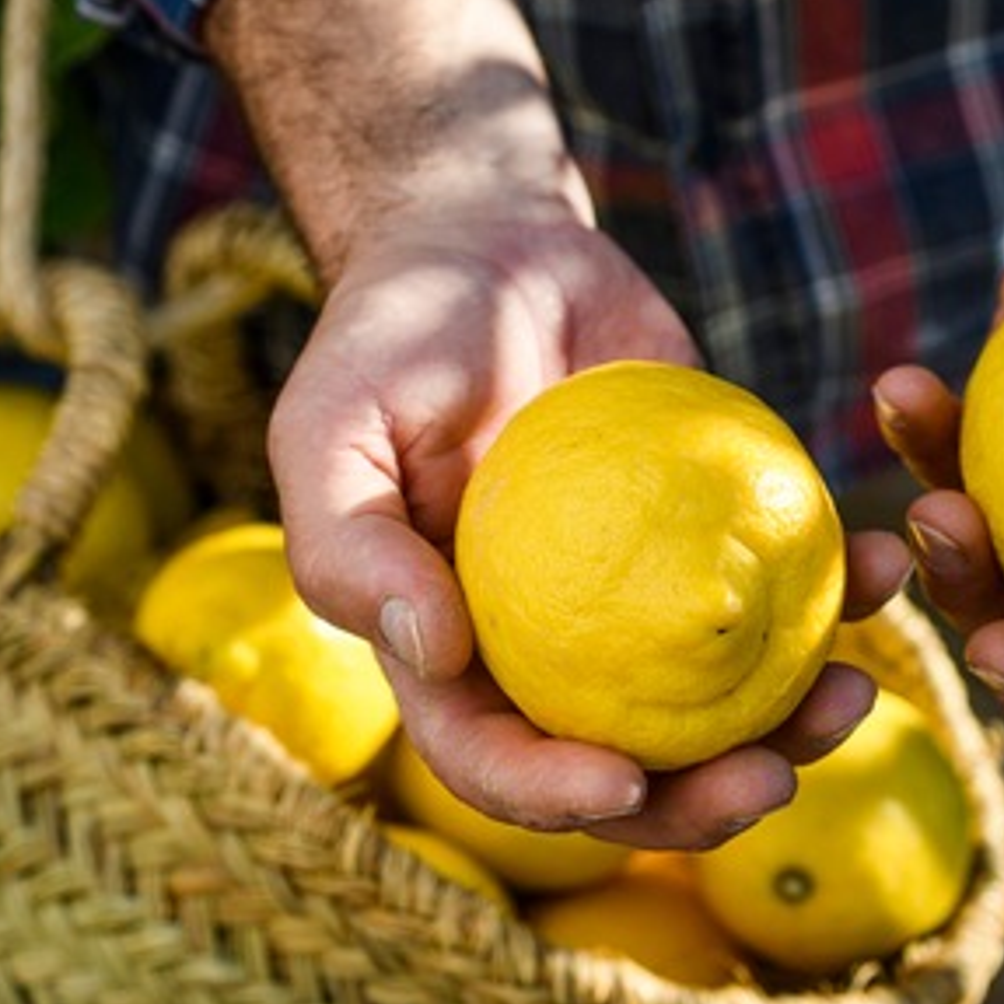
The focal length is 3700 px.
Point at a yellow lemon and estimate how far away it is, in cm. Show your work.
Position in the image: (652, 561)
Edges: (554, 386), (746, 739)
Span in the image = √((746 - 554)² + (739 - 386)²) = 402 px
Physical span ≈ 8.1 cm
Depth = focal length · physical span / span in the image = 3700 · 8.1 / 402 = 74.6 cm
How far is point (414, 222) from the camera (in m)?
0.831
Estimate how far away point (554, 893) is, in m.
0.874
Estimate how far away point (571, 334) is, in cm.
82.6
